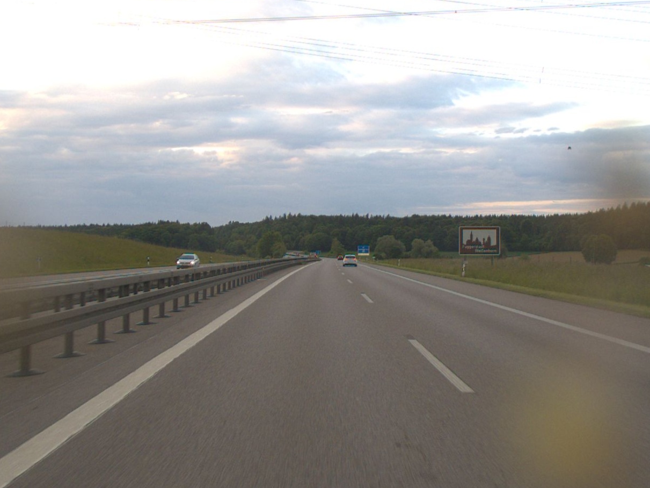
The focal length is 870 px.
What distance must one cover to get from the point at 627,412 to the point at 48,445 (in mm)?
5473

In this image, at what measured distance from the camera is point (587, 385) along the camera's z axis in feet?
33.7

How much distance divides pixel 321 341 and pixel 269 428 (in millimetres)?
7680

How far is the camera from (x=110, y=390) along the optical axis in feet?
31.3

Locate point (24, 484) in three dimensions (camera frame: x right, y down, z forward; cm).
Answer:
(-199, 152, 579)

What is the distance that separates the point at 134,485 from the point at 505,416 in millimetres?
3889

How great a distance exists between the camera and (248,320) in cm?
1946

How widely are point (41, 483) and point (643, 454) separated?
14.7 feet

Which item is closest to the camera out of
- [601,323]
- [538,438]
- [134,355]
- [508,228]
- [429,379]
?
[538,438]

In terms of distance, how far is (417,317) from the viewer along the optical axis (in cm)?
2104

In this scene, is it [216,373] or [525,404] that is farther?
[216,373]

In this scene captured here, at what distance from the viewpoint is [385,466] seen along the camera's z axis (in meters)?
6.28

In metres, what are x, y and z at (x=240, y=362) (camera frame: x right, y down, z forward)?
(-1.18, 1.58, 12.18)

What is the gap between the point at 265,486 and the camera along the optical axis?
5.77 m

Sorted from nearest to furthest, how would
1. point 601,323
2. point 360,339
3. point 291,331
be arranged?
point 360,339 < point 291,331 < point 601,323

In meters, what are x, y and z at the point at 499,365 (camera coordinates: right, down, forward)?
(2.47, 1.63, 12.18)

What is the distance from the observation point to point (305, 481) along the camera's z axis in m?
5.85

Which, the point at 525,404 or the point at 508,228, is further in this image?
the point at 508,228

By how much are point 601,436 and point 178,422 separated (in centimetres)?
373

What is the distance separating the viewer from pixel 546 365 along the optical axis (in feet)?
39.9

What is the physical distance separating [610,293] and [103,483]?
28.6m

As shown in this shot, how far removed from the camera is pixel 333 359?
1263 cm

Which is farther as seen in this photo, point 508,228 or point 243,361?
point 508,228
